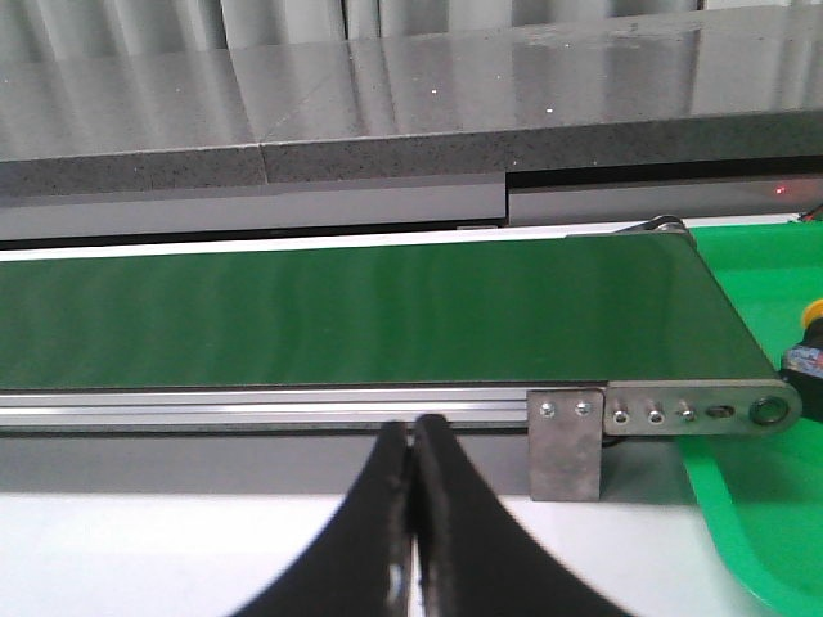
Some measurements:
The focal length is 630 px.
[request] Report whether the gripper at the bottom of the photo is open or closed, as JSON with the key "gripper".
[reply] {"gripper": "closed"}
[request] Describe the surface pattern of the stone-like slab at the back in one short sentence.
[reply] It is finely speckled with small light and dark flecks.
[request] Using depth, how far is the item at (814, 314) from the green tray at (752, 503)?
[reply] 6.0 in
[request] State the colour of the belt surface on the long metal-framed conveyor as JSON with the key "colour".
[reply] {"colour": "dark green"}
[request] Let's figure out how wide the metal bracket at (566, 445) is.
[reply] 1.3 in
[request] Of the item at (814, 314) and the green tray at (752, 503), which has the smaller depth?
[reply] the green tray
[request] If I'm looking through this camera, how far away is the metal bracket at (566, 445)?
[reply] 11.9 in
